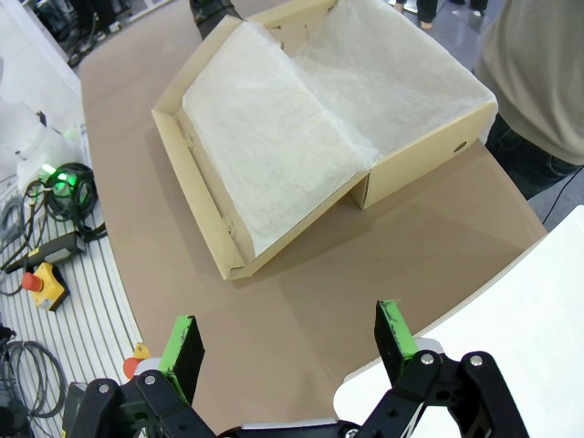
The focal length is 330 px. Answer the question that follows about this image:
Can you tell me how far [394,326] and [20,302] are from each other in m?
0.891

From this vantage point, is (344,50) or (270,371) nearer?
(270,371)

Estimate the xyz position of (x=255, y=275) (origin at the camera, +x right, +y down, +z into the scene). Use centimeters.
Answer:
(-4.8, 6.6, 43.4)

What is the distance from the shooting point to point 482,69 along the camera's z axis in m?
0.551

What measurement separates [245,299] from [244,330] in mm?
41

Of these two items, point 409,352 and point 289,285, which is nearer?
point 409,352

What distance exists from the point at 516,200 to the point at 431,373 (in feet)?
1.489

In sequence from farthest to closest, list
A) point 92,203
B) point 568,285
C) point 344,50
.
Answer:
point 92,203 → point 344,50 → point 568,285

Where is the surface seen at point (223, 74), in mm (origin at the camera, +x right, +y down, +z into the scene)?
(-107, -233, 466)

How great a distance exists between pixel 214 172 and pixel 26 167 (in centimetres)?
54.1

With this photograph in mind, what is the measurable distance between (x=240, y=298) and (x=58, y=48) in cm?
306.9

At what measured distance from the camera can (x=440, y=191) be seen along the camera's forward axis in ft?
1.442

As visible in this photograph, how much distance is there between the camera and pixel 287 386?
1.245ft

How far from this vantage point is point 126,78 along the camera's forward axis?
61.7 cm

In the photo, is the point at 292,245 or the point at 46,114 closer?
the point at 292,245

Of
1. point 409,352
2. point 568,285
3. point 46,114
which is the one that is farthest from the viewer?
point 46,114

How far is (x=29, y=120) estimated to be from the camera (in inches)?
21.95

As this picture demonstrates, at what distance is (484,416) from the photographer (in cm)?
7.0

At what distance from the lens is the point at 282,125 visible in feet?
1.321

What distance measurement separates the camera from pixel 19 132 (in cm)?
53.8

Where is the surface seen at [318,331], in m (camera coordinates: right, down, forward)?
(0.032, 0.133, 0.399)

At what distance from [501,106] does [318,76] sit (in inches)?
14.84

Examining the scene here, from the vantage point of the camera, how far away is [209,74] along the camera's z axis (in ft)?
1.592
